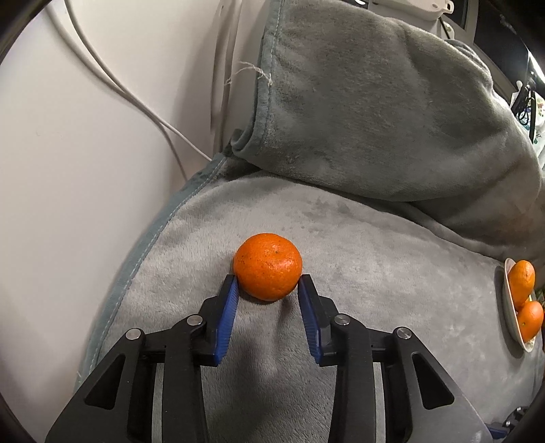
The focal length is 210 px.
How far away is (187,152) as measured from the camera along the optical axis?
17.3 cm

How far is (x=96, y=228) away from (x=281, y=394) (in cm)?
13.9

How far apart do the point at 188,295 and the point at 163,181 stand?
0.094 metres

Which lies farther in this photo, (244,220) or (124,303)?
(244,220)

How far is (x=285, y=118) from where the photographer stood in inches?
5.74

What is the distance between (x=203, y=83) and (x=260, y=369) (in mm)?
222

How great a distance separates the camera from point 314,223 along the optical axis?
17.4cm

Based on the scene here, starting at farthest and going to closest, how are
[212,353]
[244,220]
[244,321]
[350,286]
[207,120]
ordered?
[207,120] → [244,220] → [350,286] → [244,321] → [212,353]

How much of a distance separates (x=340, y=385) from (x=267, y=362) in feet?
0.208

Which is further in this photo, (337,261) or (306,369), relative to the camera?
(337,261)

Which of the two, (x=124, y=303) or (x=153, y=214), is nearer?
(x=124, y=303)

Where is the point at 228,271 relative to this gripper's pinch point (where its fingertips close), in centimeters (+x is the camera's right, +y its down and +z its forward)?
(-2.6, -0.5, 0.1)

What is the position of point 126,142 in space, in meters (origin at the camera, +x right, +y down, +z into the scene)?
(-0.085, -0.050, 0.096)

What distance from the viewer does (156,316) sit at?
0.339 feet

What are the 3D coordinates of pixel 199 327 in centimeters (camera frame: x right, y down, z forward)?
(-2.7, 3.9, 7.2)

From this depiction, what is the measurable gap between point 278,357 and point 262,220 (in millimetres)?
101

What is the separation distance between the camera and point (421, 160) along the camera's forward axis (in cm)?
15.3

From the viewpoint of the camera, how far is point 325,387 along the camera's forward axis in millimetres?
92

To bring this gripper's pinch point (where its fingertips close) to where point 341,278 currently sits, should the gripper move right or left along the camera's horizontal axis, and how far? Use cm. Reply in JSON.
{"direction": "right", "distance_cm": 5.3}

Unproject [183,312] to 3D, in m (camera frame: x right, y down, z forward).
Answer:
(-0.050, 0.051, 0.109)

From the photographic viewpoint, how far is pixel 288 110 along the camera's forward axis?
0.469 ft

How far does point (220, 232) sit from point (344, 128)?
139 millimetres

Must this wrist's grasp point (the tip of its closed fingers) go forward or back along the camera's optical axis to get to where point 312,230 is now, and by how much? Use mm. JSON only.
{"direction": "forward", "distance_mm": 38}

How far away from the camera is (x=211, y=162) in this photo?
0.178 meters

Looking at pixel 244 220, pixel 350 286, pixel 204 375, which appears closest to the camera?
pixel 204 375

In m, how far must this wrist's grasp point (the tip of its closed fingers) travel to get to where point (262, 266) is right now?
0.026

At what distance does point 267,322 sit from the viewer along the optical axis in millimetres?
116
